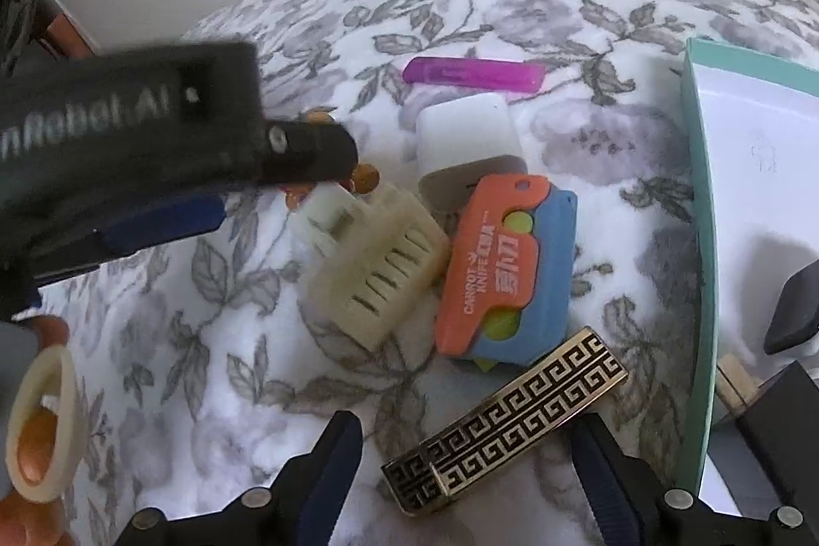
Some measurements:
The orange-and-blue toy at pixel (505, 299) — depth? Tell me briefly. The orange-and-blue toy at pixel (505, 299) appears at a camera distance of 124 millimetres.
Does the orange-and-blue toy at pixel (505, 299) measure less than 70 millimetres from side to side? Yes
